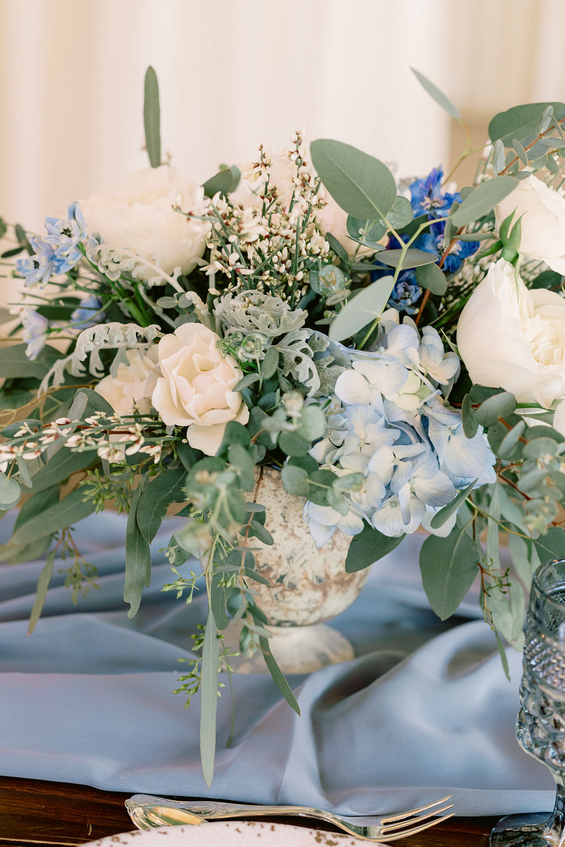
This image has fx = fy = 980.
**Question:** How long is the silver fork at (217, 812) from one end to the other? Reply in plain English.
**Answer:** Around 20.1 cm, longest side.

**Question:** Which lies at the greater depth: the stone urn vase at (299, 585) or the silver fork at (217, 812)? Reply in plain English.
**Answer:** The stone urn vase is more distant.

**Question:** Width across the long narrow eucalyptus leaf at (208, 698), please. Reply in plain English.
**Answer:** The long narrow eucalyptus leaf at (208, 698): about 1.0 cm.

